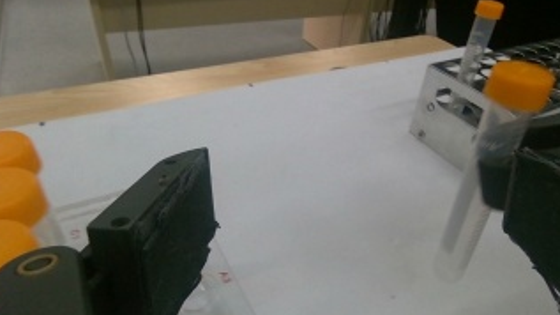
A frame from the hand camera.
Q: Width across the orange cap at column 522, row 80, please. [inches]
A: 0.8
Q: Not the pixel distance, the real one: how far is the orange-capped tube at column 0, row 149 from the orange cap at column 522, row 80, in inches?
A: 7.0
